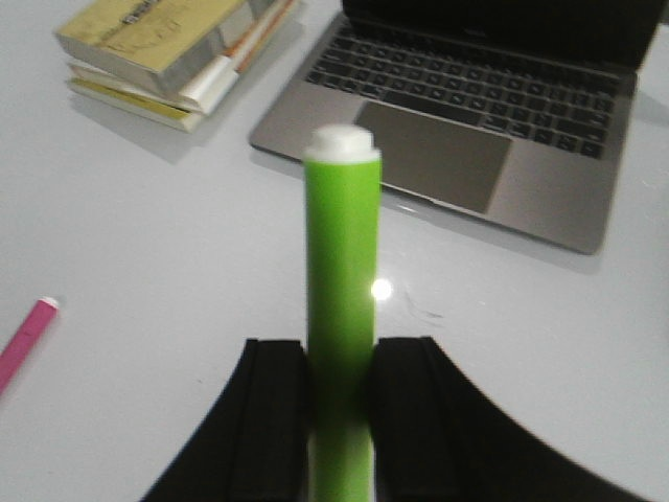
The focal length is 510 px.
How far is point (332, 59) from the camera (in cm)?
52.5
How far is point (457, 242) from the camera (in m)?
0.403
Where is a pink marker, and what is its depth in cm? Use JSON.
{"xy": [45, 309], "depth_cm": 38.1}
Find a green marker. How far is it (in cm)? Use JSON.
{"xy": [342, 161], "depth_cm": 9.0}
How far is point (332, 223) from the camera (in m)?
0.094
